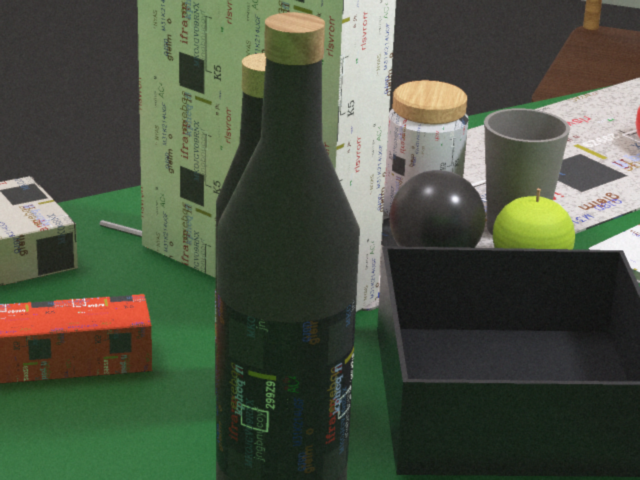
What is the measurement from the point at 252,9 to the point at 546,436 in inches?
13.52

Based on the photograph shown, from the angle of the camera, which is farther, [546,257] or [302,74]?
[546,257]

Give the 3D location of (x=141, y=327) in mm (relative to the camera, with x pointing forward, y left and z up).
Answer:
(1024, 118, -58)

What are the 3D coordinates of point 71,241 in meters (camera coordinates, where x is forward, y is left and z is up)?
(1.152, 0.185, -0.001)

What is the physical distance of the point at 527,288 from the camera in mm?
1086

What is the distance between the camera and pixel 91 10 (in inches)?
164.80

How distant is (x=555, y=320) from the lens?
1099 millimetres

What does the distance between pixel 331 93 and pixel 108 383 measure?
24.2 centimetres

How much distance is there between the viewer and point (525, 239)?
45.08 inches

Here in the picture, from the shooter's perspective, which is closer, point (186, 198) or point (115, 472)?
point (115, 472)

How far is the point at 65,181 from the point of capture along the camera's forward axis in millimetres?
3223

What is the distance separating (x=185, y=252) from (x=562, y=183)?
1.159 feet

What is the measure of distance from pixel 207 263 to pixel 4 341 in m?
0.198

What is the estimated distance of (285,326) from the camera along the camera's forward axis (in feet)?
2.656

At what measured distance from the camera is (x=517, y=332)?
1.099 metres

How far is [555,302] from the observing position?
1092 millimetres

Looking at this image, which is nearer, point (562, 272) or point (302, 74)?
point (302, 74)
